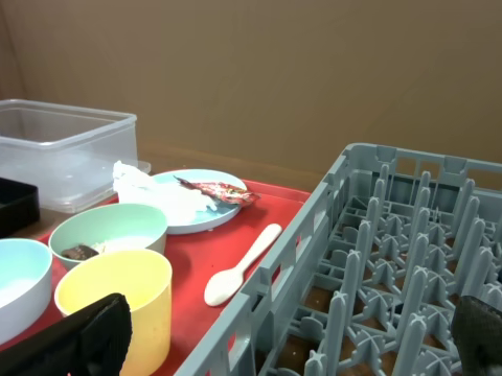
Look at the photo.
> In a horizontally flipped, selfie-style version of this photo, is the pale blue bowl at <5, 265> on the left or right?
Right
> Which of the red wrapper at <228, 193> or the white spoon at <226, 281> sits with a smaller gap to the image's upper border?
The red wrapper
